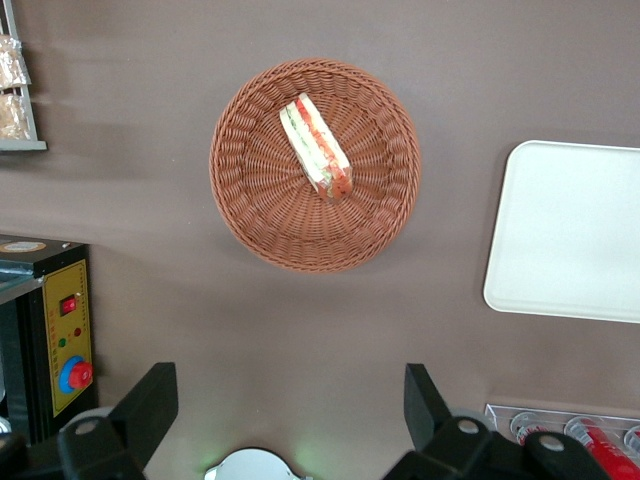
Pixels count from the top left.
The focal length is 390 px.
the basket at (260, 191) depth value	0.59 m.
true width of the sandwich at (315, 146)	0.05 m.
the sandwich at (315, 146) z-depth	0.48 m.
